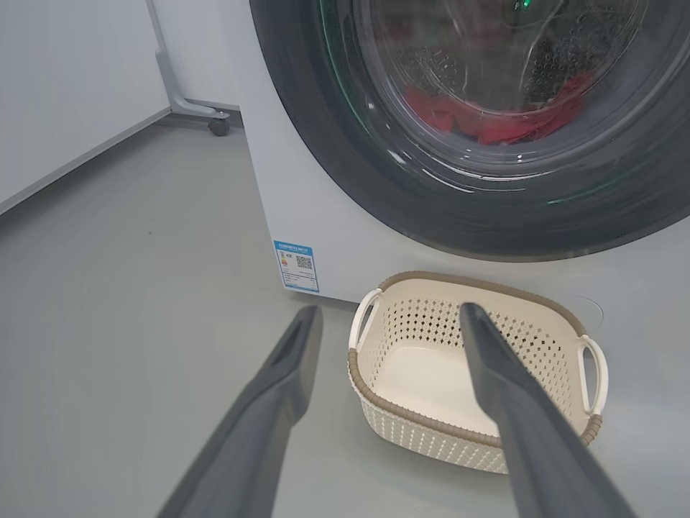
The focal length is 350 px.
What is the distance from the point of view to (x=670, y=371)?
500mm

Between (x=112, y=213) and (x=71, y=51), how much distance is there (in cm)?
36.0

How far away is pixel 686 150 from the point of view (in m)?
0.283

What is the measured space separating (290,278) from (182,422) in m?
0.273

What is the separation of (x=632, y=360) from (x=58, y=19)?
1.292 meters

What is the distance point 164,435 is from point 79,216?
60.2 centimetres

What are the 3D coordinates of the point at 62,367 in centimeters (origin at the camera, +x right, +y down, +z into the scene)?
(-41.4, 15.9, 54.4)

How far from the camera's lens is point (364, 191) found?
1.435ft

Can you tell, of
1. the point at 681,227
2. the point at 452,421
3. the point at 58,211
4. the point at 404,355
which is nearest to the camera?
the point at 681,227

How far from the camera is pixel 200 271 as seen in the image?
2.294 ft

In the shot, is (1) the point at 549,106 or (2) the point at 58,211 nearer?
(1) the point at 549,106

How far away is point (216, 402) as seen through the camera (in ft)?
1.626

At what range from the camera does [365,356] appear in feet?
1.521

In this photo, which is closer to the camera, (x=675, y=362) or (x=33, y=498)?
(x=33, y=498)

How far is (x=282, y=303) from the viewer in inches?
24.97

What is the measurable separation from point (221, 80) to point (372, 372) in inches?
36.66

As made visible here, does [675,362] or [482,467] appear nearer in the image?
[482,467]

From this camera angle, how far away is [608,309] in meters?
0.460

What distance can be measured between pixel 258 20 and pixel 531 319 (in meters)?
0.489

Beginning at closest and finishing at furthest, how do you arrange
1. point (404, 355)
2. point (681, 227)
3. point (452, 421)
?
point (681, 227) < point (452, 421) < point (404, 355)

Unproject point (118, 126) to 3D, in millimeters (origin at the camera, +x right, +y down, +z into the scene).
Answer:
(-583, -343, 979)

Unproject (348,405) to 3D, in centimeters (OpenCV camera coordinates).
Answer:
(0.6, 20.4, 48.6)

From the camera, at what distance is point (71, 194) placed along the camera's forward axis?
2.962ft
